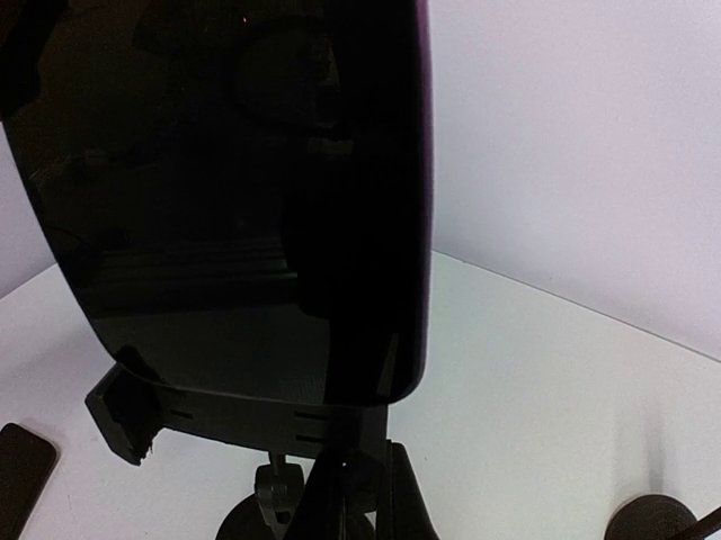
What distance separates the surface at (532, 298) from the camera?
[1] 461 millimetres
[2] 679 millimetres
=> 1
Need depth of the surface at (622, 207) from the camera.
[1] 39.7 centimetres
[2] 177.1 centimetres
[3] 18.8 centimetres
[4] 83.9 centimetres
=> 1
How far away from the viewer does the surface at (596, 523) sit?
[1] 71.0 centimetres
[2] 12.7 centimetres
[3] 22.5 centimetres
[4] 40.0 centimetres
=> 3
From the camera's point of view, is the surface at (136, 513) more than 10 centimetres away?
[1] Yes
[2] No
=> 1
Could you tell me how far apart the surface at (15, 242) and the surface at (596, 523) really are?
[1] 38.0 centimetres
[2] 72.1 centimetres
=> 2
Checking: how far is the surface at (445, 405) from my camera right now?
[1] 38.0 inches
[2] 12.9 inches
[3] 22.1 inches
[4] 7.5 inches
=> 2
